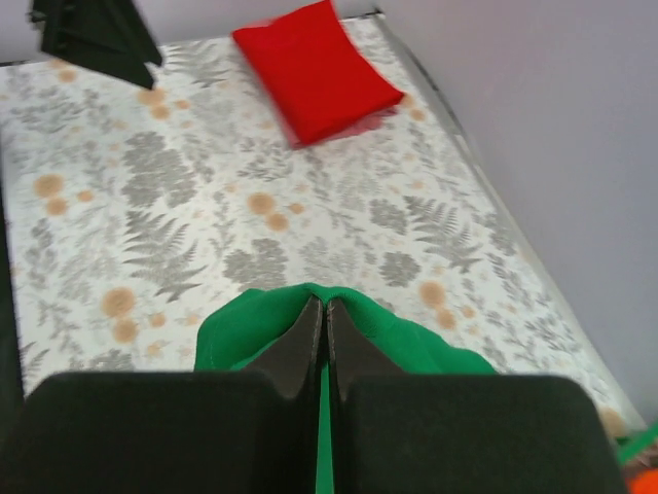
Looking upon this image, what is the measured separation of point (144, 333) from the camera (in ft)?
1.656

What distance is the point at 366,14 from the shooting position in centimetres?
88.8

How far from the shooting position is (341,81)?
684 millimetres

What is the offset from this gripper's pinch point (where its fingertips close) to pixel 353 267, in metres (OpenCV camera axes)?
(0.036, 0.003, 0.439)

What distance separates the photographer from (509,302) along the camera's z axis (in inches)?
23.64

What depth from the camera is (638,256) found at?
517mm

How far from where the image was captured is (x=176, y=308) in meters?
0.525

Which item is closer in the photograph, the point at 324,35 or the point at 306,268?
the point at 306,268

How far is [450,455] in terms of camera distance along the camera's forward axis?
0.030m

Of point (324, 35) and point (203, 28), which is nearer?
point (324, 35)

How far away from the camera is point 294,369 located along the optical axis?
0.080 meters

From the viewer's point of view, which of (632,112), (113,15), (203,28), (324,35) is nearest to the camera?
(113,15)

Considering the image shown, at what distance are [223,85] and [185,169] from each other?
0.190m

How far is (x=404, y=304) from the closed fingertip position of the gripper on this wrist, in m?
0.442

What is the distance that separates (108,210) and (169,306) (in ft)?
0.570

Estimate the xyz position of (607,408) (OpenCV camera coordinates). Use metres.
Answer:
(0.382, 0.215, 0.548)

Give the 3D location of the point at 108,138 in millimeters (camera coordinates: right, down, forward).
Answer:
(-345, -176, 625)

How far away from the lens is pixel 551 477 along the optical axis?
0.095 ft

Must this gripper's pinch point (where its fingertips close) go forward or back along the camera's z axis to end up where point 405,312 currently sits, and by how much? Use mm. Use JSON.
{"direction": "forward", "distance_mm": 420}

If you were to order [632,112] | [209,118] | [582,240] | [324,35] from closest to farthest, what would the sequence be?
[632,112] < [582,240] < [209,118] < [324,35]

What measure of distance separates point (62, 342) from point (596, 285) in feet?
2.371

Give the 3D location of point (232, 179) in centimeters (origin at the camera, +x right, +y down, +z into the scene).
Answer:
(-14.9, -11.1, 62.5)

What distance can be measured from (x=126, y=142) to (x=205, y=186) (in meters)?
0.148

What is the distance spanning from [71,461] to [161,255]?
56.5 centimetres

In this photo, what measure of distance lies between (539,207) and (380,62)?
41.4cm

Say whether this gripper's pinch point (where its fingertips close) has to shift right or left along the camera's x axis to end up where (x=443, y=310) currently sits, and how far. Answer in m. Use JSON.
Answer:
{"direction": "right", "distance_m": 0.165}

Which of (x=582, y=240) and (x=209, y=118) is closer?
(x=582, y=240)
